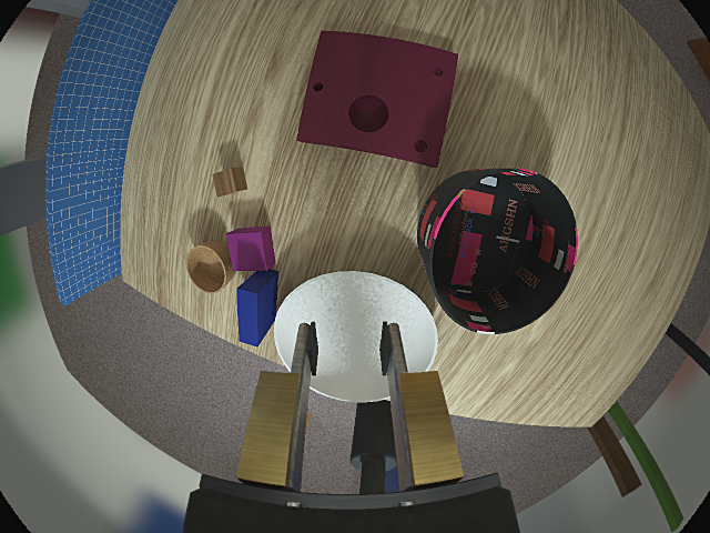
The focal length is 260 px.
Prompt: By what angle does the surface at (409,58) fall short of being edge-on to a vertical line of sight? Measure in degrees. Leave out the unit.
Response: 90

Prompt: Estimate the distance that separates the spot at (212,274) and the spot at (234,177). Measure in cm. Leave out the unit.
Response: 12.7

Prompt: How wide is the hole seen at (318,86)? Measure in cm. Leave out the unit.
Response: 0.9

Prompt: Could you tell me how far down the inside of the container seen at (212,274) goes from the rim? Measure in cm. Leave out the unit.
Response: 2.3

